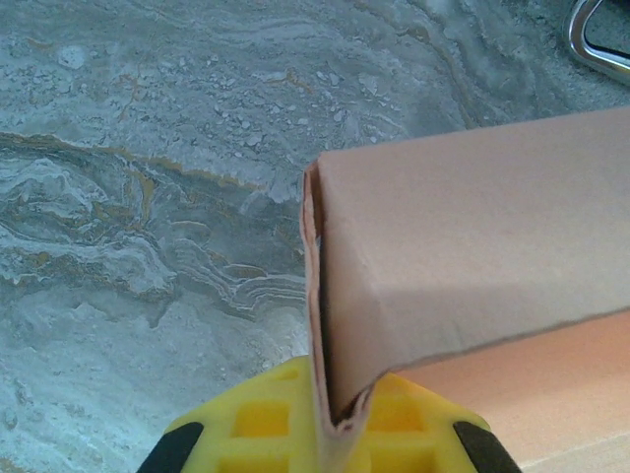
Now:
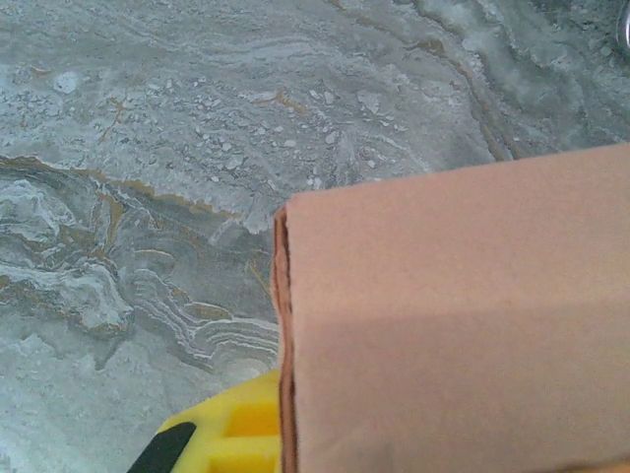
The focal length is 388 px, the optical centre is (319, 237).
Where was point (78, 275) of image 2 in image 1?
[118, 247]
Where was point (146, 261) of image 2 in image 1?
[183, 231]
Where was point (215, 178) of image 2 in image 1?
[238, 154]
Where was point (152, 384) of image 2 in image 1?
[203, 335]
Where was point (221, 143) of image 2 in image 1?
[241, 121]
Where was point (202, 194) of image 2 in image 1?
[228, 169]
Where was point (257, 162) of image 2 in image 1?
[275, 138]
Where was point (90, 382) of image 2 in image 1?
[146, 339]
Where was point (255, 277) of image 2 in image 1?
[283, 240]
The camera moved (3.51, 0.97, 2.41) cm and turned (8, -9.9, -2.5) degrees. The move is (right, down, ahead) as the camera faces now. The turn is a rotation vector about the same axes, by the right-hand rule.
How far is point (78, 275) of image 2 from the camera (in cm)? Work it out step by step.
Match in image 1: (118, 247)
Lens distortion: small
With the camera's turn undone = (118, 247) rotated by (-8, 9.9, 2.5) degrees = (194, 292)
Shift in x = 194 − 78 = 116 px
Pixels from centre = 194 − 319 = -125 px
Depth = (focal length × move right − pixels from centre × move ahead) ÷ shift = (388 × 3.51 − (-125) × 2.41) ÷ 116 = (1361.88 − (-301.25)) ÷ 116 = 1663.13 ÷ 116 = 14.3 cm
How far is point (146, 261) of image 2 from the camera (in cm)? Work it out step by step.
Match in image 1: (183, 231)
Lens distortion: small
With the camera's turn undone = (183, 231) rotated by (-8, 9.9, 2.5) degrees = (253, 280)
Shift in x = 253 − 146 = 107 px
Pixels from centre = 253 − 319 = -66 px
Depth = (focal length × move right − pixels from centre × move ahead) ÷ shift = (388 × 3.51 − (-66) × 2.41) ÷ 107 = (1361.88 − (-159.06)) ÷ 107 = 1520.94 ÷ 107 = 14.2 cm
